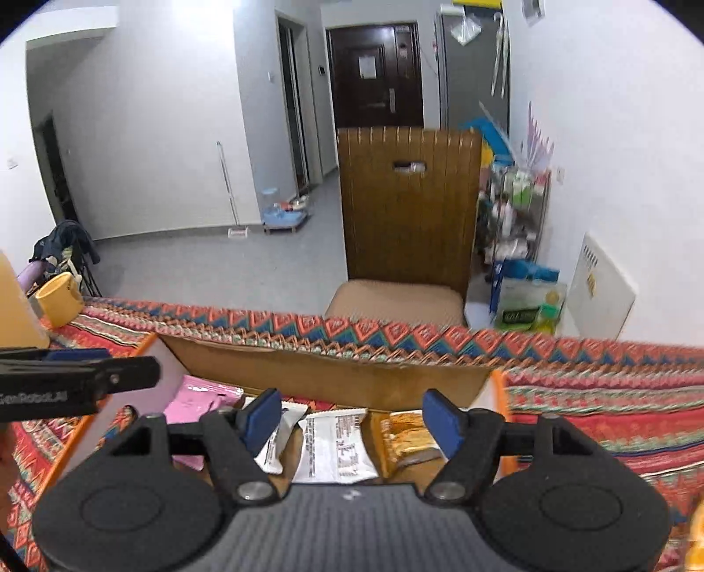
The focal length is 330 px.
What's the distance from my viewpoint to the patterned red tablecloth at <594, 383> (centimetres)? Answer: 28 cm
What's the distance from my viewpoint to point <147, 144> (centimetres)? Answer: 224 cm
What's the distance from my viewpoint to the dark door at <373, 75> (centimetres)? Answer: 337 cm
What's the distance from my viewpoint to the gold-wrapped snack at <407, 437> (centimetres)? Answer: 25 cm
